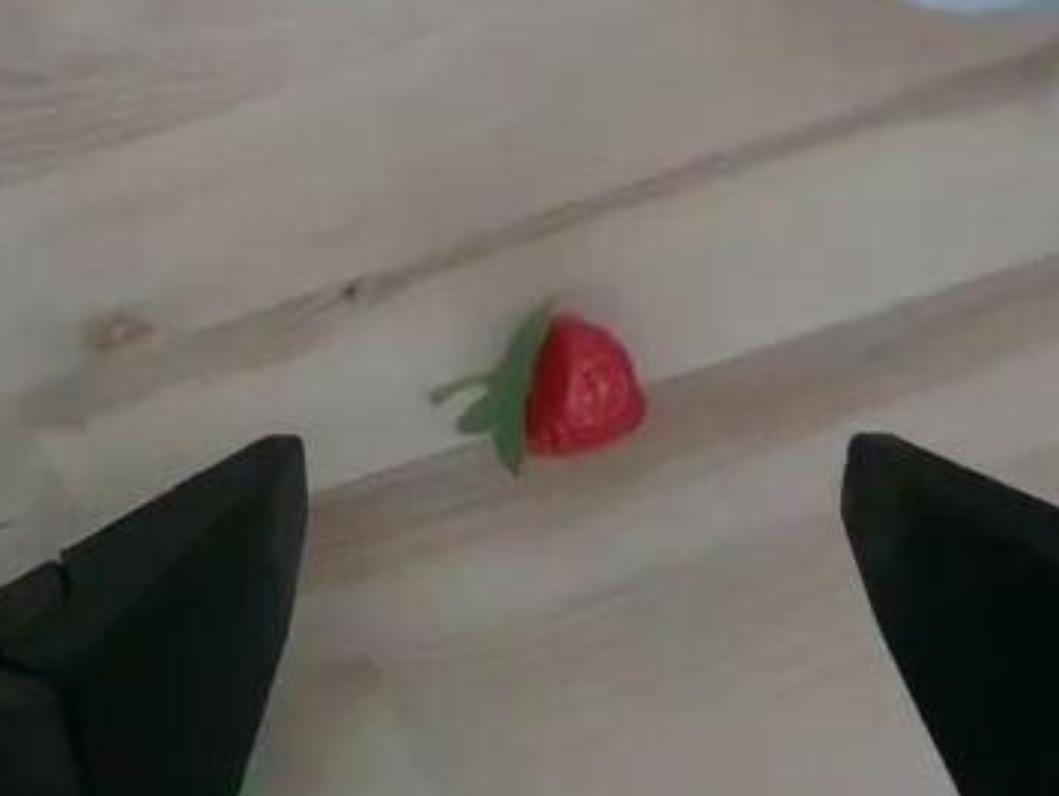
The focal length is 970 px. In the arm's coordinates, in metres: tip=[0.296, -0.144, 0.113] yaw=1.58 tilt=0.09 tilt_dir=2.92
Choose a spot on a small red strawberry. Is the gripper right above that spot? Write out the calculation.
Small red strawberry: at (557, 408)
Where the gripper would land: (529, 265)
Error right in the image: about 0.005 m
Error up in the image: about -0.026 m
Image right, in the arm's axes = (cos(yaw), sin(yaw)) = (cos(1.58), sin(1.58)) = (-0.009, 1.000)
Image up, in the arm's axes = (-sin(yaw), cos(yaw)) = (-1.000, -0.009)
Move = error right * image right + error up * image up = 0.005 * (-0.009, 1.000) + (-0.026) * (-1.000, -0.009) = (0.026, 0.005) m
Target = tip + move = (0.296, -0.144) + (0.026, 0.005) = (0.322, -0.139) m
Distance to move = sqrt(0.026^2 + 0.005^2) = 0.026 m
Lined up (within 0.02 m)? 0.026 >= 0.02, so no
